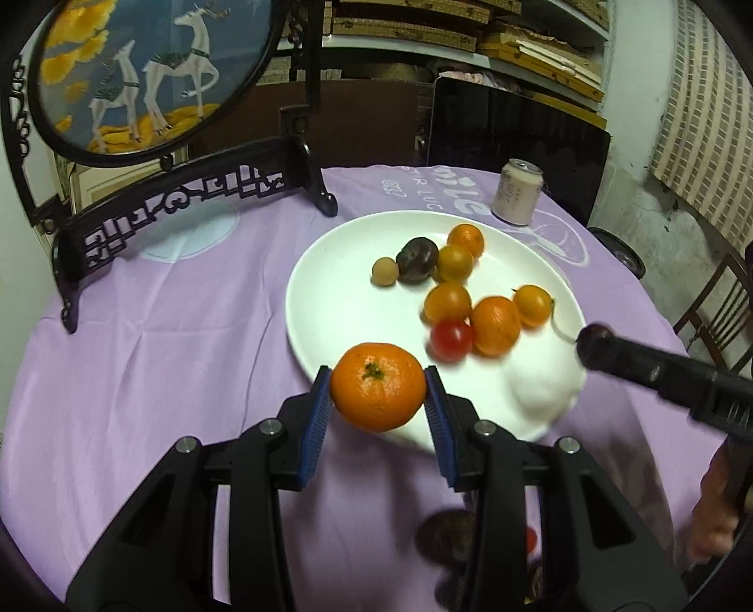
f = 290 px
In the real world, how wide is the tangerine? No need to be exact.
4cm
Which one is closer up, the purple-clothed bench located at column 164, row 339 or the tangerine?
the tangerine
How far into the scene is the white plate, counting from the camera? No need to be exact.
24cm
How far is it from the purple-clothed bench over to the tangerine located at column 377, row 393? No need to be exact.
22cm
